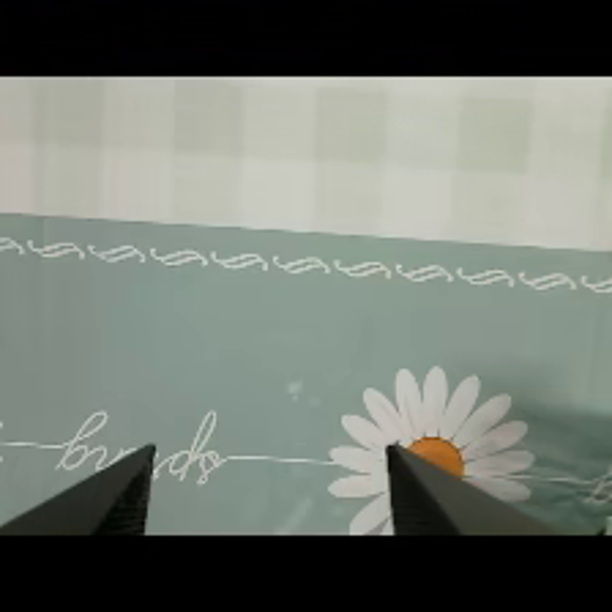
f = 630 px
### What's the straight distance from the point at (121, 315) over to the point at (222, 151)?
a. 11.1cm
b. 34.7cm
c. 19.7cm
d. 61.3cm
a. 11.1cm

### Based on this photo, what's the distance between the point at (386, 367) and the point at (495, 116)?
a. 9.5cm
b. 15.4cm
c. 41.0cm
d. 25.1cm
b. 15.4cm

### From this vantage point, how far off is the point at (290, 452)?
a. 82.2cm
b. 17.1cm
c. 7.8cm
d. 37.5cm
d. 37.5cm

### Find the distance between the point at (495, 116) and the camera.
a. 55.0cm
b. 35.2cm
b. 35.2cm

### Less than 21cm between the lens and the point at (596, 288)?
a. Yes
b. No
b. No

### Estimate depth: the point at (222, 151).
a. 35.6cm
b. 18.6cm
a. 35.6cm

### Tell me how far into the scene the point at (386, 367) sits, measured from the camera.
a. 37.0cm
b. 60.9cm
a. 37.0cm

